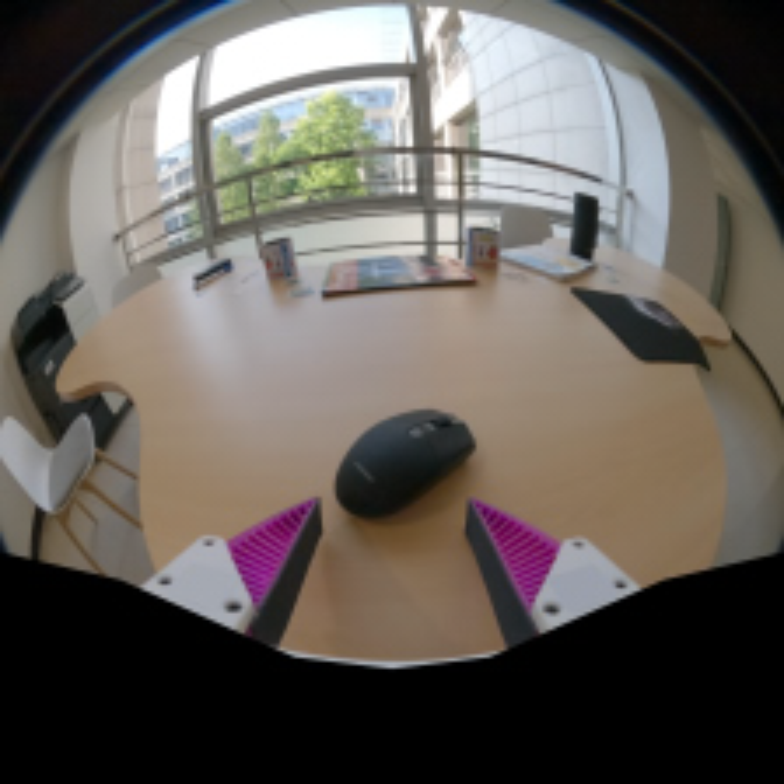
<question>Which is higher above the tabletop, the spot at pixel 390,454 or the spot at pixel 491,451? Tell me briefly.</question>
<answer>The spot at pixel 390,454 is higher.</answer>
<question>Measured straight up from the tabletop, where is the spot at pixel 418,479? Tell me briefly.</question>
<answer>It's 2.5 centimetres up.</answer>
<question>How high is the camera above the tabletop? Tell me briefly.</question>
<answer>The camera is at 19.4 centimetres.</answer>
